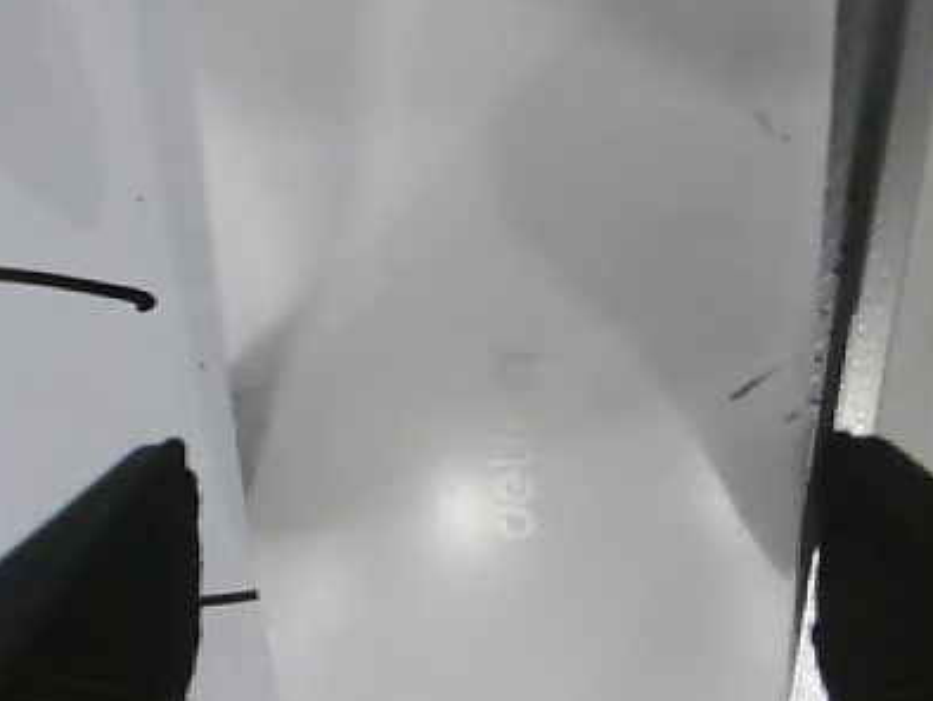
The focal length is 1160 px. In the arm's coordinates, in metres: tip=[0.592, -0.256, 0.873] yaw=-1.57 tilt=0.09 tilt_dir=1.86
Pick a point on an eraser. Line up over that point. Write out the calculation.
Eraser: pixel (519, 271)
Spot straight below the gripper: (502, 500)
Gap right in the image: about 0.001 m
Gap up in the image: about 0.027 m
Image right, in the arm's axes = (cos(yaw), sin(yaw)) = (cos(-1.57), sin(-1.57)) = (0.001, -1.000)
Image up, in the arm's axes = (-sin(yaw), cos(yaw)) = (1.000, 0.001)
Move = gap right * image right + gap up * image up = 0.001 * (0.001, -1.000) + 0.027 * (1.000, 0.001) = (0.027, -0.001) m
Target = tip + move = (0.592, -0.256) + (0.027, -0.001) = (0.619, -0.257) m
Length of the move = sqrt(0.027^2 + (-0.001)^2) = 0.027 m
Lined up to begin with (within 0.02 m)? 0.027 >= 0.02, so no
